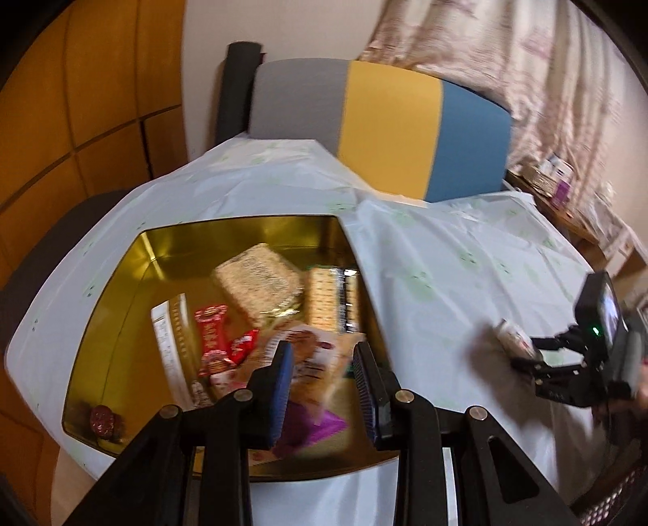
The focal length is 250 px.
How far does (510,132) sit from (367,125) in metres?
0.664

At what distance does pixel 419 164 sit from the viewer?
2.781ft

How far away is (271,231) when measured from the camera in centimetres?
31.2

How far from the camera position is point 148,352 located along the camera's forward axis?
0.682 feet

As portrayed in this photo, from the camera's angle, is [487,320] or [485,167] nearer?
[487,320]

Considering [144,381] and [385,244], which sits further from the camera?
[385,244]

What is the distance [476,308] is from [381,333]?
0.189 metres

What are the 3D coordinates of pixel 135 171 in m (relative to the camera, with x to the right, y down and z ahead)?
(-0.807, -0.480, 0.773)

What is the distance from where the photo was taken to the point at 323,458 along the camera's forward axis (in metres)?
0.160

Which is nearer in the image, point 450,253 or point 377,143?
point 450,253

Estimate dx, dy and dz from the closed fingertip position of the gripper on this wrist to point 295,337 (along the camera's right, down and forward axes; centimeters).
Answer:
(-1.9, 0.6, 4.9)

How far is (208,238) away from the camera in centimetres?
30.4

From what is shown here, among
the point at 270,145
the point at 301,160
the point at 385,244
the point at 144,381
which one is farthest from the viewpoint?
the point at 270,145

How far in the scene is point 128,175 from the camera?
0.739 m

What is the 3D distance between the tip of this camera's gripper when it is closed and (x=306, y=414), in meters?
0.053

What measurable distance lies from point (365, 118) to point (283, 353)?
949 millimetres

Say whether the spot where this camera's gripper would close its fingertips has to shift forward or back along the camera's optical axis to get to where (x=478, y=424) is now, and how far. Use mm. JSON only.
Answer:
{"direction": "back", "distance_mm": 74}

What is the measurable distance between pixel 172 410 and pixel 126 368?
0.205m

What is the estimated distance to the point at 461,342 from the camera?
24.8 centimetres

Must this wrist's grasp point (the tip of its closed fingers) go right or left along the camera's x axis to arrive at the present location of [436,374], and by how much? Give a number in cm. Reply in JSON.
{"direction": "right", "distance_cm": 11.4}

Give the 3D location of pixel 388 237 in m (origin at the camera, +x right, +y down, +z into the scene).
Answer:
(0.102, -0.069, 0.369)

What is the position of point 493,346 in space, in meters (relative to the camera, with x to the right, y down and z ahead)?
(0.211, 0.079, 0.245)

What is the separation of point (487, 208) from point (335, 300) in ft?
2.985

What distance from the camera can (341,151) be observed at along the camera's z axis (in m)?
0.862

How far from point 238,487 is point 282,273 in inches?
9.09

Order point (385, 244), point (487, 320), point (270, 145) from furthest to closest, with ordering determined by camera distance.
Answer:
point (270, 145) → point (385, 244) → point (487, 320)

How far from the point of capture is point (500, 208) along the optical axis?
2.480 feet
